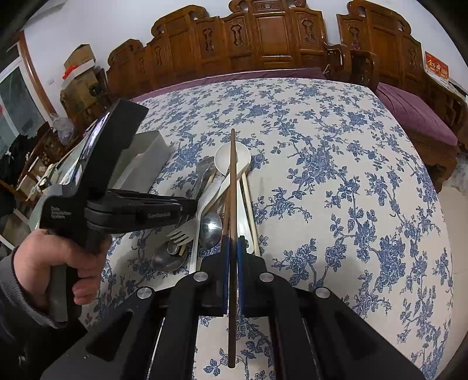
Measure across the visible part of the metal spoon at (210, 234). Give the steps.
Real size ≈ 4.5 cm
Endpoints: (209, 248), (213, 212)
Apparent size = √((213 − 209)² + (248 − 212)²) = 36 px
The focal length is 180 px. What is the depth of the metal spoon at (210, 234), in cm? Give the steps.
Depth = focal length × real size / apparent size = 180 × 4.5 / 36 = 22.5 cm
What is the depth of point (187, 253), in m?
0.206
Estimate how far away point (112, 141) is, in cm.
10.5
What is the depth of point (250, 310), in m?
0.065
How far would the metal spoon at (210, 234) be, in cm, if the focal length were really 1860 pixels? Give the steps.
Depth = focal length × real size / apparent size = 1860 × 4.5 / 36 = 232.5 cm
